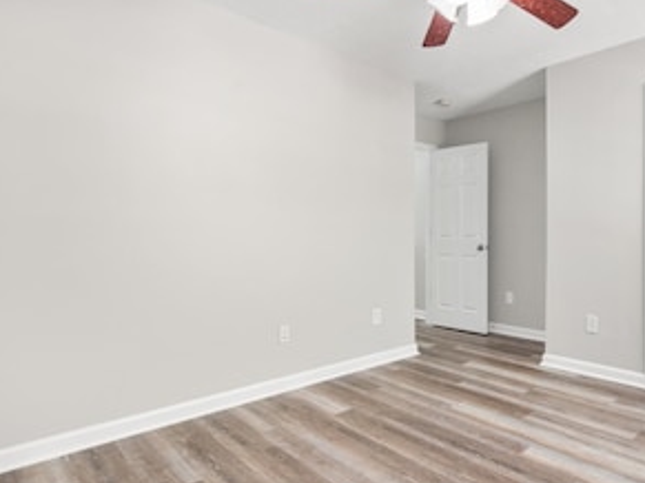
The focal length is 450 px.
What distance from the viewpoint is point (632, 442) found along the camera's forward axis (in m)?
1.96

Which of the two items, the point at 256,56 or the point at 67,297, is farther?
the point at 256,56

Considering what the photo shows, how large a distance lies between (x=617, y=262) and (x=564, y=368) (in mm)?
935

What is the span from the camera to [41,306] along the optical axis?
2609 mm

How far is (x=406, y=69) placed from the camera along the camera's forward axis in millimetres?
3654

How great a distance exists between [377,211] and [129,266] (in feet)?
5.90

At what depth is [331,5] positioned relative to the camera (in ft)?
9.05

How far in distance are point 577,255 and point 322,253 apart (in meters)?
1.96

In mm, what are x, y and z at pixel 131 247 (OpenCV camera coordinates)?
(-929, 29, 2815)

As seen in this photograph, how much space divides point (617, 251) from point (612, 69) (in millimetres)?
1328

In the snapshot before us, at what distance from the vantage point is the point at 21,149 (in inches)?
101

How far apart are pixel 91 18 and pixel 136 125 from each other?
1.78 feet

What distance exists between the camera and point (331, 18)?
2.94 meters

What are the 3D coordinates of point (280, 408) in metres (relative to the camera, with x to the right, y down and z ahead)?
(-0.18, 1.04, 2.97)

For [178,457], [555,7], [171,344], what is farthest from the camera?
[171,344]

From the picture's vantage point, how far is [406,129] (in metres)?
3.90

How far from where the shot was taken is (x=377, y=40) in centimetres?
320

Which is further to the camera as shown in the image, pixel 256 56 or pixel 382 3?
pixel 256 56

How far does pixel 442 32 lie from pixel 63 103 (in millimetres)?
1903

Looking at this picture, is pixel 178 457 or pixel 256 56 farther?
pixel 256 56

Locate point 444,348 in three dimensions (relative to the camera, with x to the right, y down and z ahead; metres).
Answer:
(1.22, 1.01, 4.07)

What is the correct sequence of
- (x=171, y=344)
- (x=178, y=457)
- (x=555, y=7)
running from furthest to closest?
(x=171, y=344)
(x=178, y=457)
(x=555, y=7)

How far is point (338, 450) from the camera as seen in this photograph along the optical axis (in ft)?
7.52
